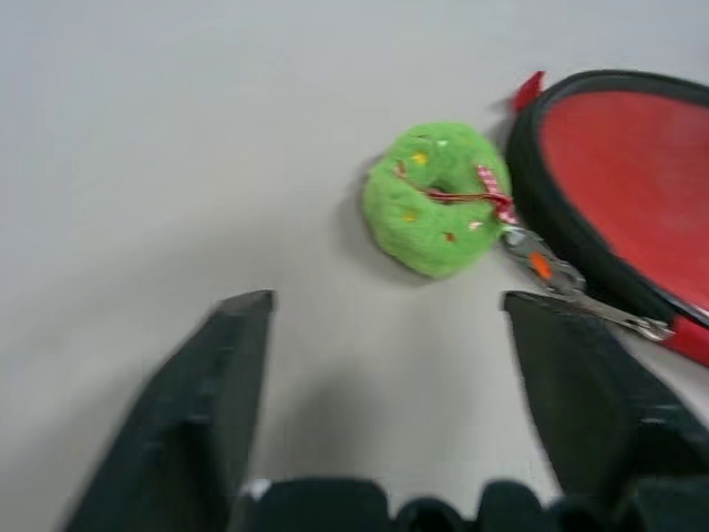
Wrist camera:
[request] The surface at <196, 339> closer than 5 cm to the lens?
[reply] No
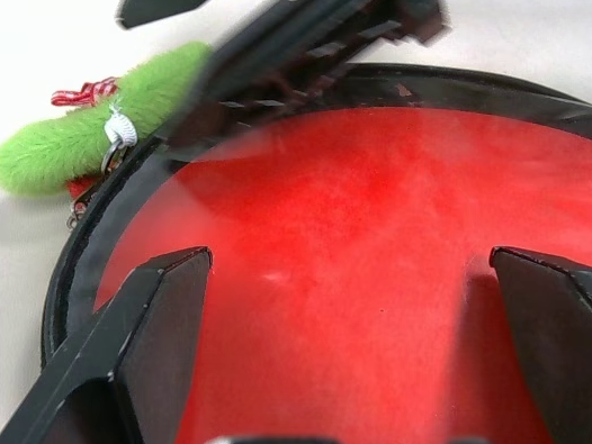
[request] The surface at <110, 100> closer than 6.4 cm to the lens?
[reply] No
